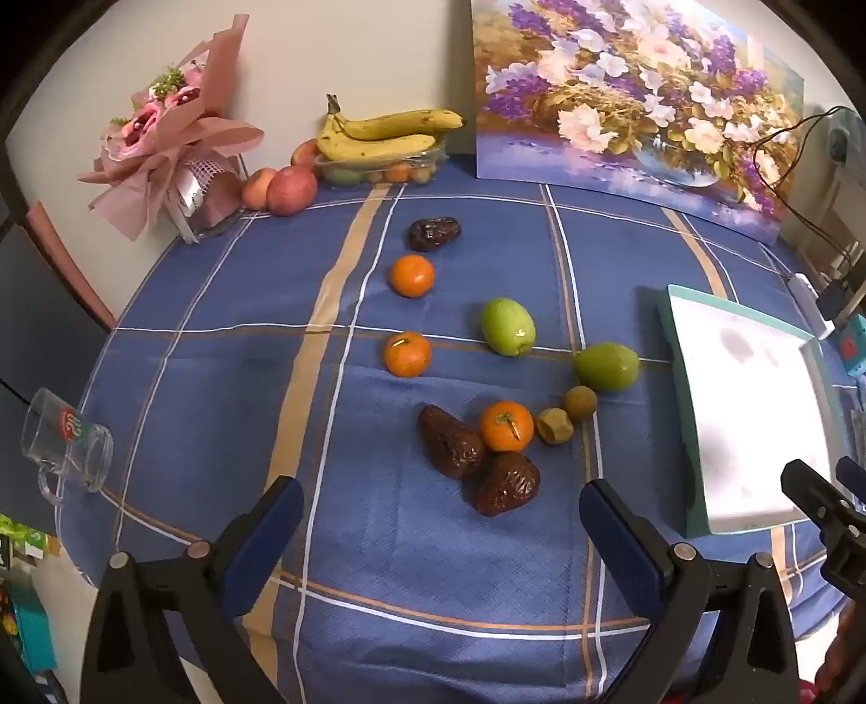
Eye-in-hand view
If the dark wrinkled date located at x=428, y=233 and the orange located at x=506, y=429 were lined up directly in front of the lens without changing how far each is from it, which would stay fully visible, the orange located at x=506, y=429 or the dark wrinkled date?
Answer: The orange
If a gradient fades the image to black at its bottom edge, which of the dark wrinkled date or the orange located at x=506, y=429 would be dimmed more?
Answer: The orange
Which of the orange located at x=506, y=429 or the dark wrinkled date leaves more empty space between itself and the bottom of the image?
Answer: The dark wrinkled date
